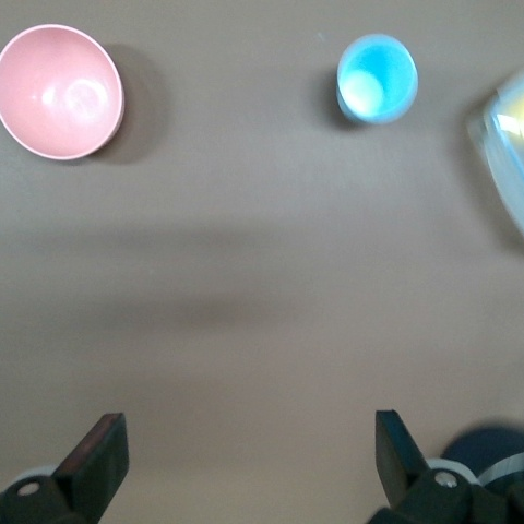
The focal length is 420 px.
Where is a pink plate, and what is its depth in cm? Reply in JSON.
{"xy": [56, 81], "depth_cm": 47.5}
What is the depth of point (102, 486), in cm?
12.8
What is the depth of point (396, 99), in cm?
46.0
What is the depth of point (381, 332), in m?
0.546
